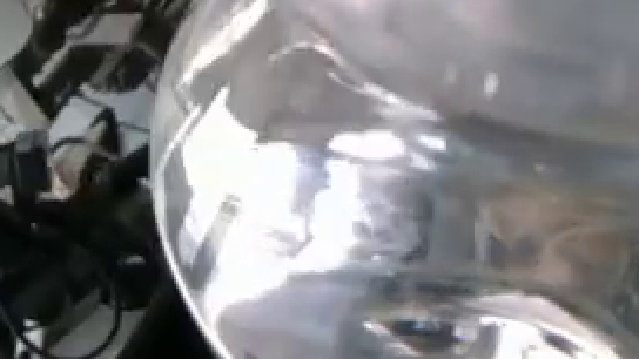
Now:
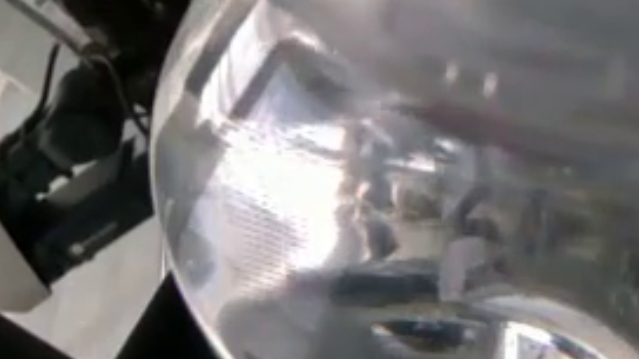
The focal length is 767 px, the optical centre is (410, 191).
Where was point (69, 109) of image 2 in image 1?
out of view
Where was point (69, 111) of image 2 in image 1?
out of view
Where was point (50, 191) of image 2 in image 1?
out of view
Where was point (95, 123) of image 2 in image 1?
out of view
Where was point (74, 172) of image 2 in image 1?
out of view
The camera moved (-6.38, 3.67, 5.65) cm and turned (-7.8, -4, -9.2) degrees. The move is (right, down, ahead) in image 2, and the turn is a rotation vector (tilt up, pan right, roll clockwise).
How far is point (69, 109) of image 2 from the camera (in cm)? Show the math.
Match in image 1: out of view, so can't triangulate
Depth ≈ 56.4 cm
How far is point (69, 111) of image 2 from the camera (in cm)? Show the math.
Match in image 1: out of view, so can't triangulate
Depth ≈ 56.5 cm
